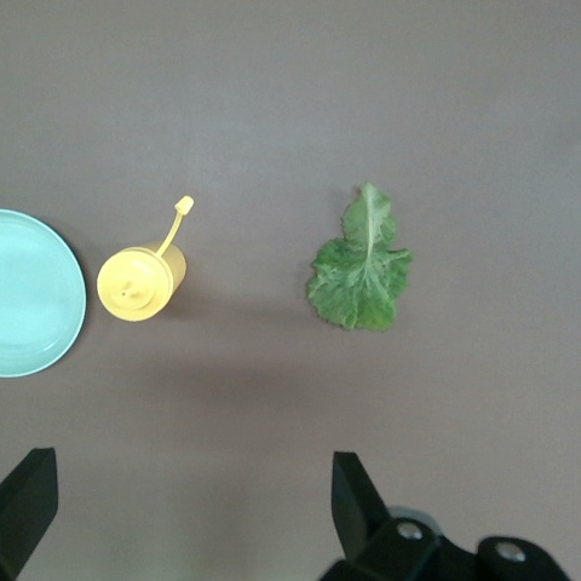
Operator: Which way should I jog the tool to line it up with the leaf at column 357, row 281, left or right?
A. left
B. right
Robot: B
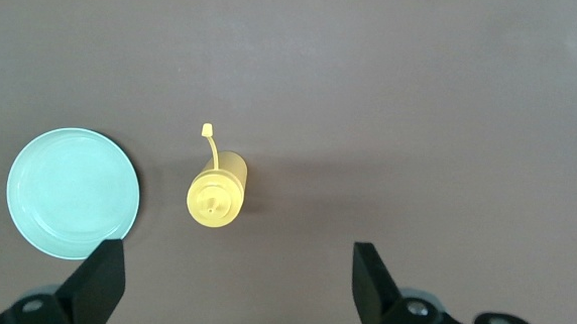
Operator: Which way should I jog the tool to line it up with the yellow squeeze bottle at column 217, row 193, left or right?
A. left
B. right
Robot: A
